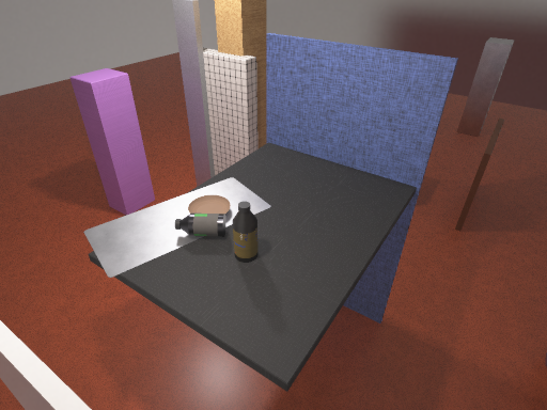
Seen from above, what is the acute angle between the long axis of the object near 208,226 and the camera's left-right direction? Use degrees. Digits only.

1

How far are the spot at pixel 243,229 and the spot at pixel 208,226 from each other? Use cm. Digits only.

14.9

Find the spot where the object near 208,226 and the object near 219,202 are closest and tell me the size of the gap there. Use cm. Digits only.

1.3

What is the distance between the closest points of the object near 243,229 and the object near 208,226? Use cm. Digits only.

5.3

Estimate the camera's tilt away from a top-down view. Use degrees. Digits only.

55

